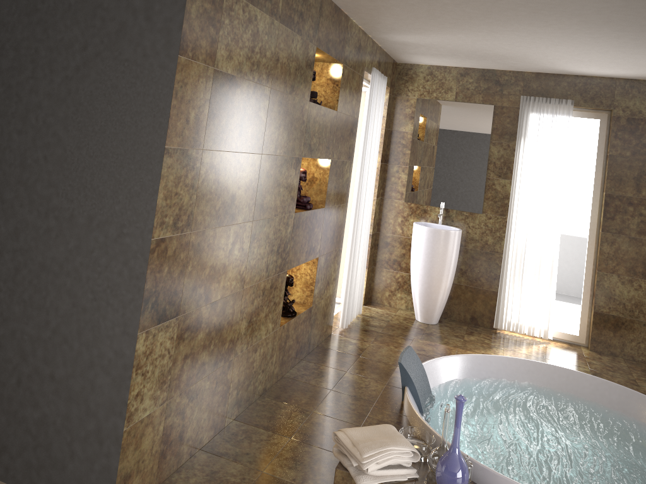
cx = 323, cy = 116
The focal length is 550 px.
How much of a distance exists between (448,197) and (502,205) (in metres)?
0.52

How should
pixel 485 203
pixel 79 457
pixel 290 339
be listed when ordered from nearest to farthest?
1. pixel 79 457
2. pixel 290 339
3. pixel 485 203

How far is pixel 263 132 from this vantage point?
2897 millimetres

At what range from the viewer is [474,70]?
5487mm

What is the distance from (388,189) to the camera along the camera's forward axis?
5.66 meters

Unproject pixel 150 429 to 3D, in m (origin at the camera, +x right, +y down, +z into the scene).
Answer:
(-0.70, 1.26, 2.20)

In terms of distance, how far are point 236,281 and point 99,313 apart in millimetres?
789

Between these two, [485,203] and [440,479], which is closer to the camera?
[440,479]

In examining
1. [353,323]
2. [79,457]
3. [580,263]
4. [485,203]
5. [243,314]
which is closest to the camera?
[79,457]

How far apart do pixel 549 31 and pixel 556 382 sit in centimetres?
241

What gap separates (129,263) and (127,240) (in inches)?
3.5

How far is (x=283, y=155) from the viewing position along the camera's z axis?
3184mm

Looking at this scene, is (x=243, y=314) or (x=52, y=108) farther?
(x=243, y=314)

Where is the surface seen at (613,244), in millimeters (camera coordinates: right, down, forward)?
(2628, 1154, 4933)

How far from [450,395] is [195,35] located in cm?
269

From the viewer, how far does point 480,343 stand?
15.5 feet

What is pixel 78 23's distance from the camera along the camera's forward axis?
2.30 meters

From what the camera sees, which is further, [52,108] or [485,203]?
[485,203]

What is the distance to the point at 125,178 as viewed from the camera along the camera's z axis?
2149mm

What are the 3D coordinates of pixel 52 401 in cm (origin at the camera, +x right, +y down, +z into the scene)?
(-107, 113, 216)

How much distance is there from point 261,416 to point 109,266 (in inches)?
56.8

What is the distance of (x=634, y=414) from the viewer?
3418 mm

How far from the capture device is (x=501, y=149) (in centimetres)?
533
